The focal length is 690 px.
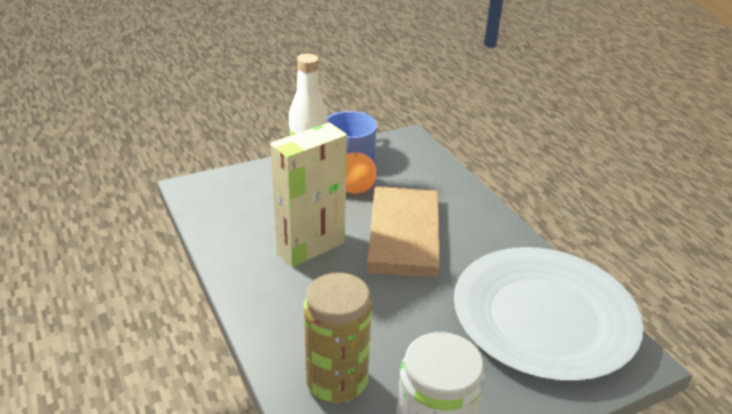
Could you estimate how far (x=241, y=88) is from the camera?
9.245ft

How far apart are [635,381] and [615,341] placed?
0.059m

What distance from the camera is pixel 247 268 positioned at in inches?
39.49

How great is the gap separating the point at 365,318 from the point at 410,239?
30.1 centimetres

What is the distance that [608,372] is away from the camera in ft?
2.743

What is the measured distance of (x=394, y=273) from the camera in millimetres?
999

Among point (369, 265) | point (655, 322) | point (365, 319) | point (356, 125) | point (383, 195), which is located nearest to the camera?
point (365, 319)

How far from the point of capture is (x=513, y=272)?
1001 mm

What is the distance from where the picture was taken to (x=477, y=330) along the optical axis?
896 millimetres

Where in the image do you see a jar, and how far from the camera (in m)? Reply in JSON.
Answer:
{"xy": [438, 402], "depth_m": 0.670}

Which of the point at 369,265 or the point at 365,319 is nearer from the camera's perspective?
the point at 365,319

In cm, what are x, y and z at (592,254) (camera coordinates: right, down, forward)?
(67.5, 14.1, 203.7)

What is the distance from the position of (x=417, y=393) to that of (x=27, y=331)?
137.4 centimetres

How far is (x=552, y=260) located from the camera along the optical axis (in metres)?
1.015

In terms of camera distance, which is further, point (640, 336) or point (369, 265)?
point (369, 265)

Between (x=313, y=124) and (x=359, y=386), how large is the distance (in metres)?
0.439

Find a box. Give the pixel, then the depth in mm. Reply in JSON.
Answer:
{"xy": [309, 192], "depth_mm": 954}

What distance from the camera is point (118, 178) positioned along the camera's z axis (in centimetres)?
227.2

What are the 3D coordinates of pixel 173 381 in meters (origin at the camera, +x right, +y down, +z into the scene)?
(-0.445, 0.405, 1.610)
